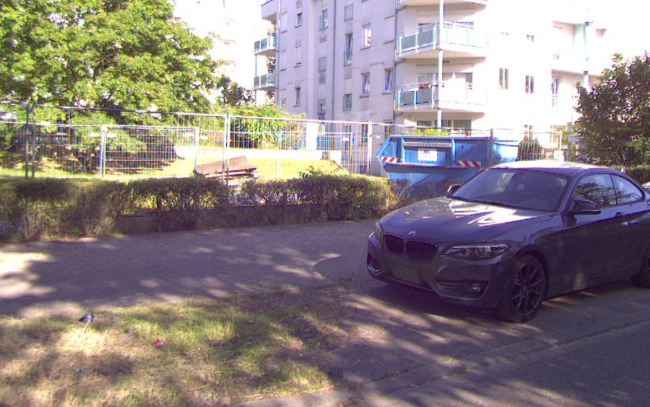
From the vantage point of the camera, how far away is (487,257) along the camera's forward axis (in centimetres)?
561

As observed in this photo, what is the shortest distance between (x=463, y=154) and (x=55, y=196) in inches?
431

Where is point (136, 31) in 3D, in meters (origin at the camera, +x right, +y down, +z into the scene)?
(-7.98, -6.98, 24.94)

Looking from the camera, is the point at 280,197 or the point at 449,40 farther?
the point at 449,40

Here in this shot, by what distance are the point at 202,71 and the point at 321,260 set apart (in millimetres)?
18734

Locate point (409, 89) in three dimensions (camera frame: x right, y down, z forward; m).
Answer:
(4.33, -5.62, 30.94)

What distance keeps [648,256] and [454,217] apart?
3.10 meters

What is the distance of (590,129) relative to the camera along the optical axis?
24265 millimetres

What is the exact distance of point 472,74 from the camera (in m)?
31.5

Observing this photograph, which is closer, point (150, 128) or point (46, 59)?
point (46, 59)

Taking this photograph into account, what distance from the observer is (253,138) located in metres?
37.5

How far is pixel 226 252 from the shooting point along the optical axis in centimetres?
823

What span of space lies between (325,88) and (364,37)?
5625 mm

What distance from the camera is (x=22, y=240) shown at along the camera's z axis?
8464 mm

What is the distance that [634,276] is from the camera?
24.8ft

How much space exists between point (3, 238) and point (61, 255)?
62.1 inches

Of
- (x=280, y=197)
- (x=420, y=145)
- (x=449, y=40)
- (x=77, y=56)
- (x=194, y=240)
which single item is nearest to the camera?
(x=194, y=240)

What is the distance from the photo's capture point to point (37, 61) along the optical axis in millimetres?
22871

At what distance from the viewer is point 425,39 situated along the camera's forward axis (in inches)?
1171

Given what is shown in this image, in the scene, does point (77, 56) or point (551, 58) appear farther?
point (551, 58)

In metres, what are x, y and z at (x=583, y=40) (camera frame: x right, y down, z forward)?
(15.00, -9.12, 35.18)

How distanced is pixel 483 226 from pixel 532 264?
0.73 m

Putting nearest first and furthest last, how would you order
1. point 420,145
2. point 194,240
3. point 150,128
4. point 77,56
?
point 194,240 → point 420,145 → point 150,128 → point 77,56
